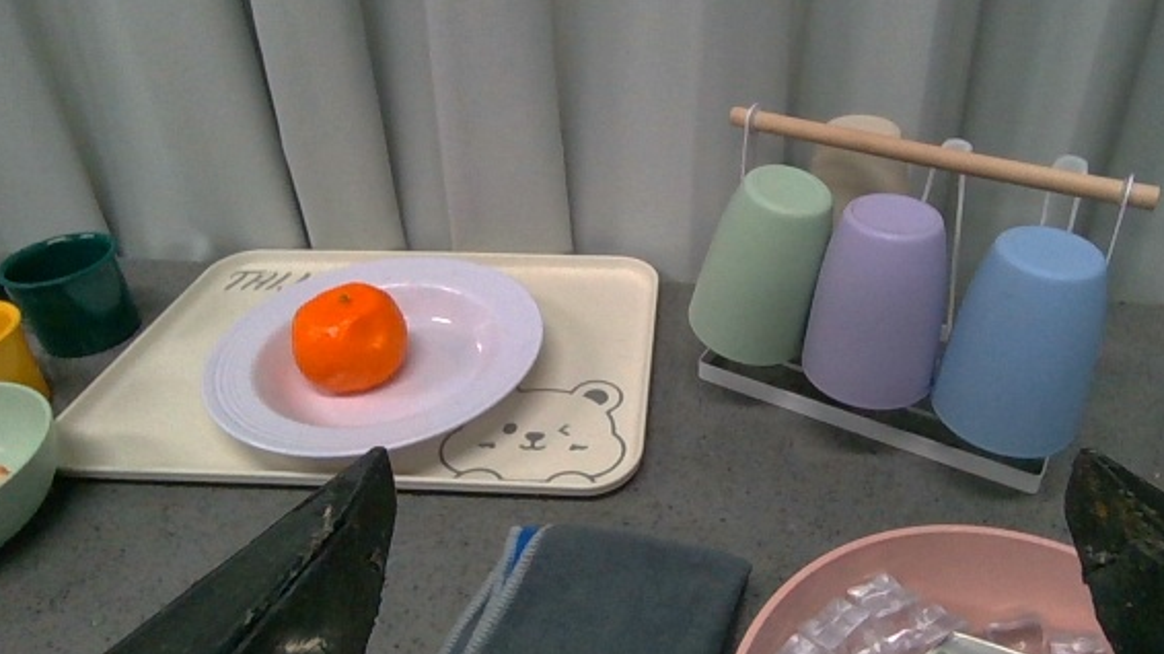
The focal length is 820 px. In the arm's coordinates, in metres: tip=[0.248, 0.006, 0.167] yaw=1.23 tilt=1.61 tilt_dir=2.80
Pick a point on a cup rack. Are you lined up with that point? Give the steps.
Cup rack: pixel (873, 140)
Going straight down, the gripper lands: below the picture
Offset right in the picture ≈ 0.126 m
Offset up in the picture ≈ 0.411 m
Picture right, in the arm's axes = (cos(yaw), sin(yaw)) = (cos(1.23), sin(1.23)) = (0.334, 0.942)
Picture up, in the arm's axes = (-sin(yaw), cos(yaw)) = (-0.942, 0.334)
Move = offset right · picture right + offset up · picture up = 0.126 · (0.334, 0.942) + 0.411 · (-0.942, 0.334) = (-0.345, 0.256) m
Goal = tip + move = (0.248, 0.006) + (-0.345, 0.256) = (-0.097, 0.262) m
Distance to move = √((-0.345)² + 0.256²) = 0.430 m
Lined up (within 0.02 m)? 0.430 ≥ 0.02, so no
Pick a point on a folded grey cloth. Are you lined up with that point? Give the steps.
Folded grey cloth: pixel (595, 634)
Going straight down, the gripper lands: below the picture
Offset right in the picture ≈ -0.041 m
Offset up in the picture ≈ 0.185 m
Picture right, in the arm's axes = (cos(yaw), sin(yaw)) = (cos(1.23), sin(1.23)) = (0.334, 0.942)
Picture up, in the arm's axes = (-sin(yaw), cos(yaw)) = (-0.942, 0.334)
Move = offset right · picture right + offset up · picture up = -0.041 · (0.334, 0.942) + 0.185 · (-0.942, 0.334) = (-0.188, 0.023) m
Goal = tip + move = (0.248, 0.006) + (-0.188, 0.023) = (0.060, 0.029) m
Distance to move = √((-0.188)² + 0.023²) = 0.189 m
Lined up (within 0.02 m)? 0.189 ≥ 0.02, so no
